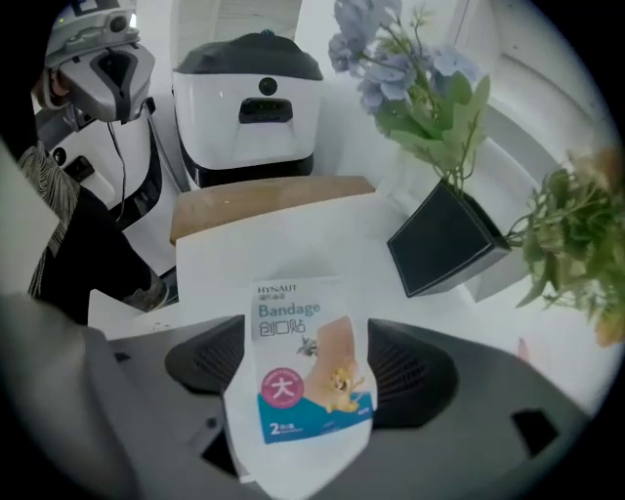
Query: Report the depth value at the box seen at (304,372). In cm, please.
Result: Around 9 cm.
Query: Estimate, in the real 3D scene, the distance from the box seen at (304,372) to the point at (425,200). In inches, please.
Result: About 8 in apart.
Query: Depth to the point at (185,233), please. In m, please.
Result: That's 0.25 m.
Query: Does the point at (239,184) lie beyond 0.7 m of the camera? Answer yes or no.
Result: No.
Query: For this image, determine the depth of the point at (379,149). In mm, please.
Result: It's about 440 mm away.
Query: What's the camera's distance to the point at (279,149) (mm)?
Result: I'd say 460 mm.
